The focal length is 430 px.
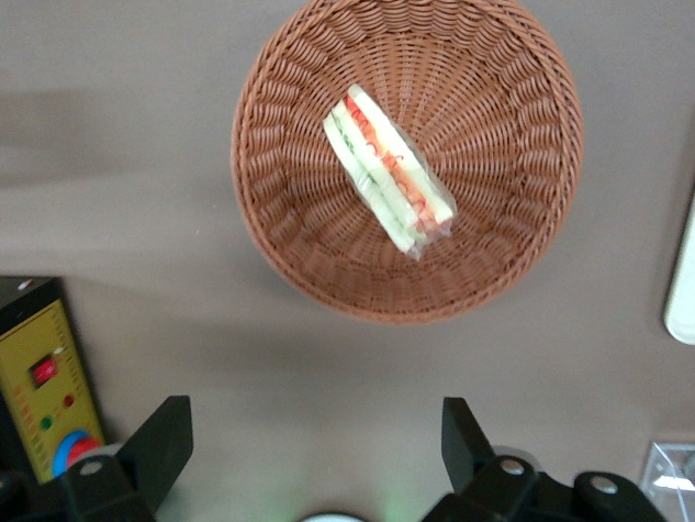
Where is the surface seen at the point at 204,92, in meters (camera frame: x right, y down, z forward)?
(-0.134, -0.157, 0.400)

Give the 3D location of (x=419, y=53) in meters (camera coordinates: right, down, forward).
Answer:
(0.062, -0.177, 0.363)

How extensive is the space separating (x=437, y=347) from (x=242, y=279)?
23.2 centimetres

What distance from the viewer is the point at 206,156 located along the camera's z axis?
1.386 feet

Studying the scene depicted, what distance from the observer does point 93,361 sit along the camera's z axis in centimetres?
52.6

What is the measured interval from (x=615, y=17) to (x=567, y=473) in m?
0.512

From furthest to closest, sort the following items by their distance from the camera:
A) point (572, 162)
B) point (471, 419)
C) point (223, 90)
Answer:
point (223, 90)
point (572, 162)
point (471, 419)

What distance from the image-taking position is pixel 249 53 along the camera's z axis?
38.5 centimetres

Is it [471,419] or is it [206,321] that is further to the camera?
[206,321]

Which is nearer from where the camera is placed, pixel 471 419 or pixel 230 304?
pixel 471 419

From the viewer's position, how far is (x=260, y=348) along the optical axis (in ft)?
1.644

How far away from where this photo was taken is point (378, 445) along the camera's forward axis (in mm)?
542

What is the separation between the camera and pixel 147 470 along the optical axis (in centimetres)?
11.6

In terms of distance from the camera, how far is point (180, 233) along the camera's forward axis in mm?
455

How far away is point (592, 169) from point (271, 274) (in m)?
0.336

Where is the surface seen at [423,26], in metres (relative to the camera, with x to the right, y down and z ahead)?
(0.062, -0.192, 0.350)

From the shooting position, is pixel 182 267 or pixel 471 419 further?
pixel 182 267

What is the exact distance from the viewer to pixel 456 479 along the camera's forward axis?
0.413ft

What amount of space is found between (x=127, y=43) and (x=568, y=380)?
574 millimetres

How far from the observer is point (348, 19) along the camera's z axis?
0.334 metres

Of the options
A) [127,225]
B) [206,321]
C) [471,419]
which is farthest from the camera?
[206,321]

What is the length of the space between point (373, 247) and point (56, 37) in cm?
35.1

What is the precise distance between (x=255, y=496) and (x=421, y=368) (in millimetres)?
313
